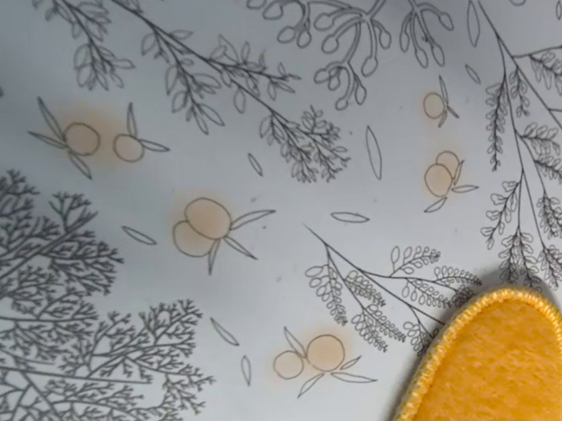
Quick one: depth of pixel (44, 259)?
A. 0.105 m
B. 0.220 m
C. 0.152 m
C.

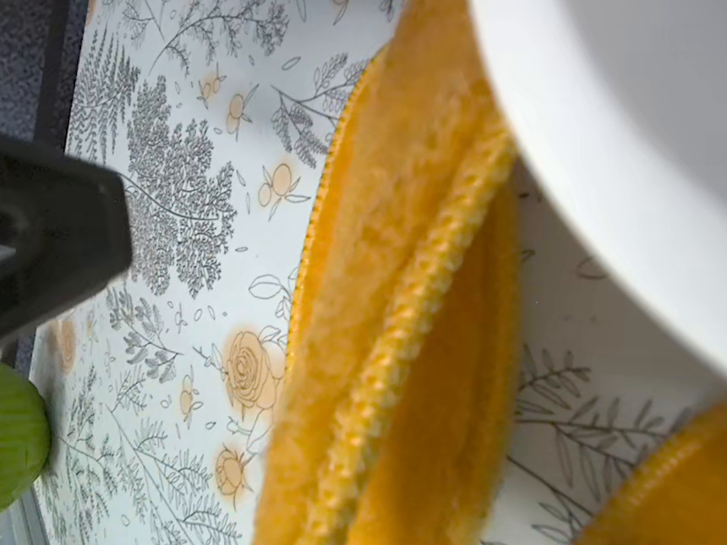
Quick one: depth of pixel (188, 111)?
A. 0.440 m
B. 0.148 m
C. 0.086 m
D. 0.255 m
D.

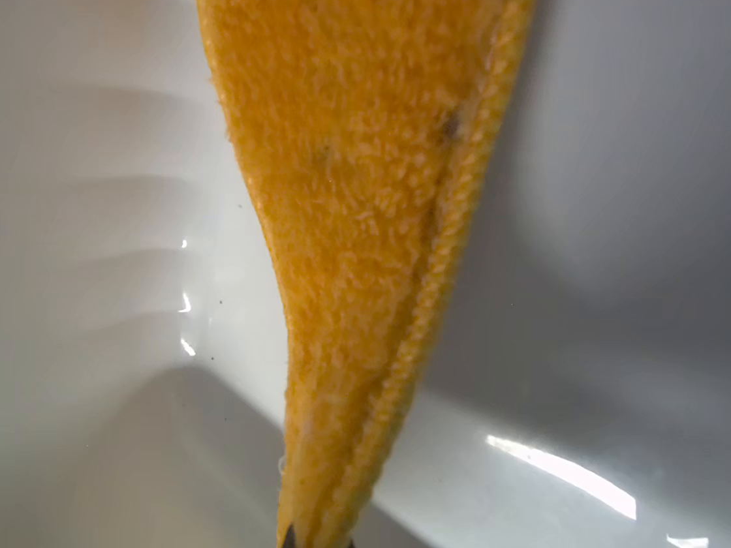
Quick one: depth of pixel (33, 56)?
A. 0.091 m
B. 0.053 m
A.

